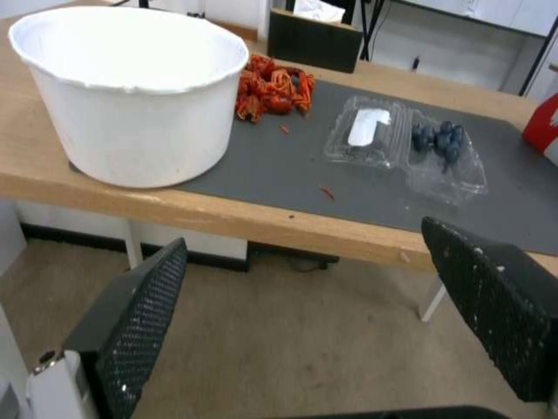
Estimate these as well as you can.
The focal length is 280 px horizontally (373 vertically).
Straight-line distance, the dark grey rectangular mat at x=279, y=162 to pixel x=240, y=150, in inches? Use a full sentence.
The dark grey rectangular mat at x=279, y=162 and pixel x=240, y=150 are 2.0 inches apart.
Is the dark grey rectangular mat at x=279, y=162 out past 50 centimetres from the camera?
No.
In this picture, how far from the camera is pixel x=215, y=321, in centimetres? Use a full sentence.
The camera is separated from pixel x=215, y=321 by 107.6 centimetres.
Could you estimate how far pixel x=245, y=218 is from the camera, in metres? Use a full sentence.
Pixel x=245, y=218 sits 0.286 metres from the camera.
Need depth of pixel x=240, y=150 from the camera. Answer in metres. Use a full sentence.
Measured from the camera, pixel x=240, y=150 is 0.367 metres away.
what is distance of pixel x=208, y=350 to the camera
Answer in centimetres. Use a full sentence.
Pixel x=208, y=350 sits 99.7 centimetres from the camera.
